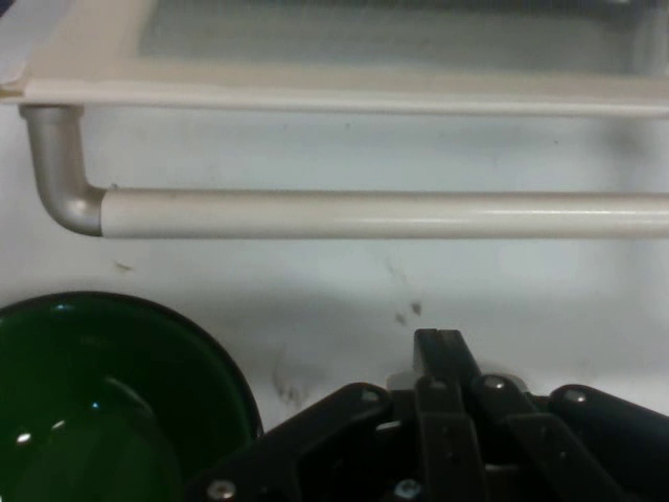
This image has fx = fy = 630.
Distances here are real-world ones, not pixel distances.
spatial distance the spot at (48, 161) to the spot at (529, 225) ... 17.9 centimetres
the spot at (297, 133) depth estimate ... 41.2 centimetres
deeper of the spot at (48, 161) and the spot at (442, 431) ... The spot at (48, 161)
